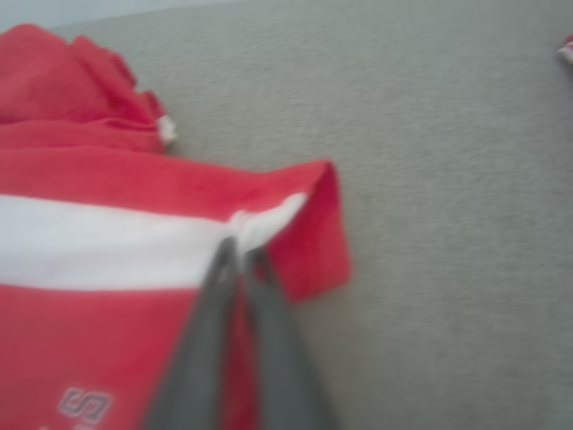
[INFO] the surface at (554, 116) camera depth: 17.0 cm
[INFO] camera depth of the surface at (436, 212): 14.2 cm
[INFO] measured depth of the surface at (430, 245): 13.5 cm
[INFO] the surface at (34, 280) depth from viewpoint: 9.9 cm
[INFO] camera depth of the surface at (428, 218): 14.1 cm
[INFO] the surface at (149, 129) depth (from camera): 13.5 cm
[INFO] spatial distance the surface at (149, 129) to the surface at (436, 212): 13.9 cm
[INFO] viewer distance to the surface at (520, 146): 16.0 cm
